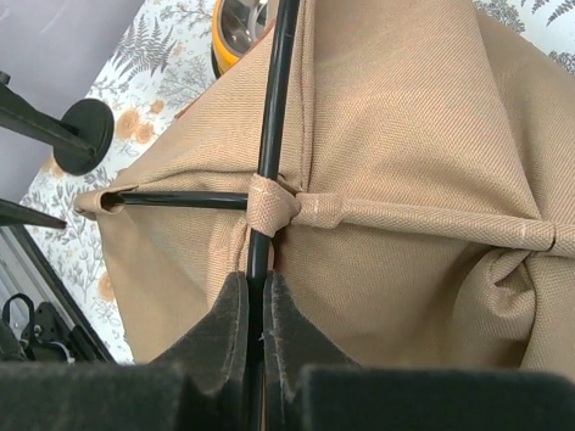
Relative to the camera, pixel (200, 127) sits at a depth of 18 centimeters.
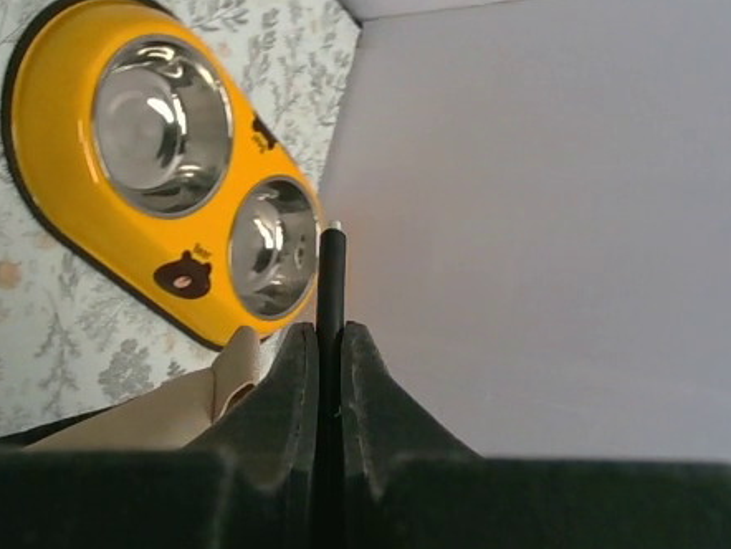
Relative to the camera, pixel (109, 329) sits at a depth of 52 centimeters.
